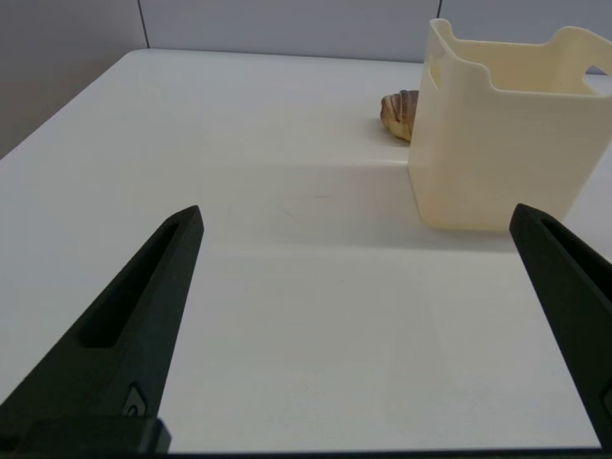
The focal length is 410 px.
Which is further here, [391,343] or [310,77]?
[310,77]

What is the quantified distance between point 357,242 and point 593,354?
0.217 m

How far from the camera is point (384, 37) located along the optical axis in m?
0.578

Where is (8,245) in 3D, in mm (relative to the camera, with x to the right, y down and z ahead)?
(-202, 11, 290)

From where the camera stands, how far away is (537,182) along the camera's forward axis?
0.891 ft

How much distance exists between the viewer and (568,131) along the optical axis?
244 mm

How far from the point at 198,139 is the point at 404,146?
0.201 m

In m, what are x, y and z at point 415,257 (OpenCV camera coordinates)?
(0.077, 0.019, 0.285)

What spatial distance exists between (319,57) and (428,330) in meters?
0.474

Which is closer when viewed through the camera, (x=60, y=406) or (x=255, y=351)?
(x=60, y=406)

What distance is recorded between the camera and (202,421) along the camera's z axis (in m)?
0.197

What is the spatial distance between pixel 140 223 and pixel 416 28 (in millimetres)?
470

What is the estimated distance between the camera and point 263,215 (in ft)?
1.040

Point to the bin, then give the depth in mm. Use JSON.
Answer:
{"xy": [510, 153], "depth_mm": 257}

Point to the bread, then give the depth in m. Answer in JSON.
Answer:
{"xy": [400, 113], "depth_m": 0.389}

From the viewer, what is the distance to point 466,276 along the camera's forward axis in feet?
0.888

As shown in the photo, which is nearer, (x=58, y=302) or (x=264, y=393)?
(x=264, y=393)

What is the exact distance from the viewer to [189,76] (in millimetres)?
530

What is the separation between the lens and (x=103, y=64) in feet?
1.937
